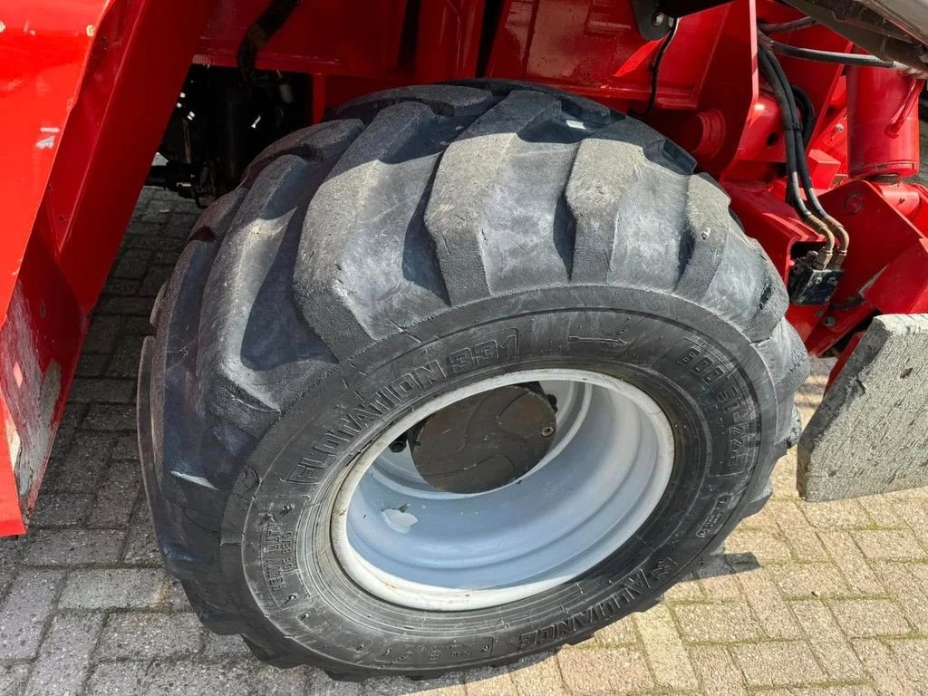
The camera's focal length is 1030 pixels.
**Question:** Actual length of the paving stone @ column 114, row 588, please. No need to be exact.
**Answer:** I'd put the paving stone @ column 114, row 588 at 22cm.

